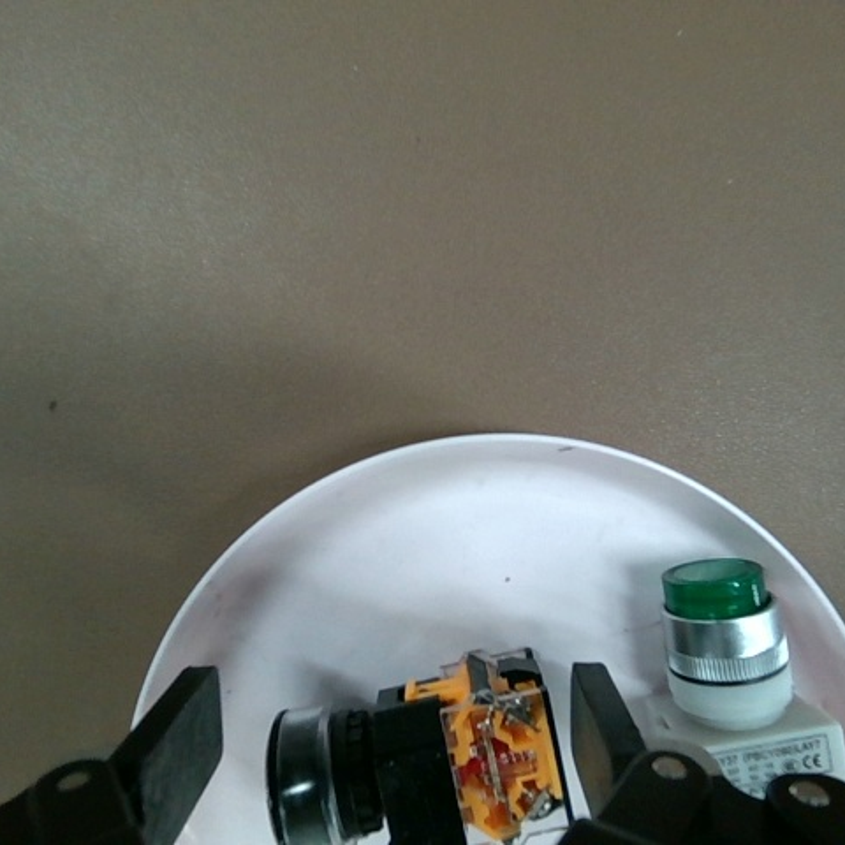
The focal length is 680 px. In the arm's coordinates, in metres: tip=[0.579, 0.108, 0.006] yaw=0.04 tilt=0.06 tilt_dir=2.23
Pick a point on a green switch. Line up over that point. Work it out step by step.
Green switch: at (724, 655)
Spot straight below the gripper: (397, 688)
Error right in the image: about 0.074 m
Error up in the image: about 0.010 m
Image right, in the arm's axes = (cos(yaw), sin(yaw)) = (cos(0.04), sin(0.04)) = (0.999, 0.040)
Image up, in the arm's axes = (-sin(yaw), cos(yaw)) = (-0.040, 0.999)
Move = error right * image right + error up * image up = 0.074 * (0.999, 0.040) + 0.010 * (-0.040, 0.999) = (0.074, 0.013) m
New position = tip + move = (0.579, 0.108) + (0.074, 0.013) = (0.653, 0.121) m
Distance to move = sqrt(0.074^2 + 0.013^2) = 0.075 m
Lined up before the move (within 0.02 m)? 0.075 >= 0.02, so no
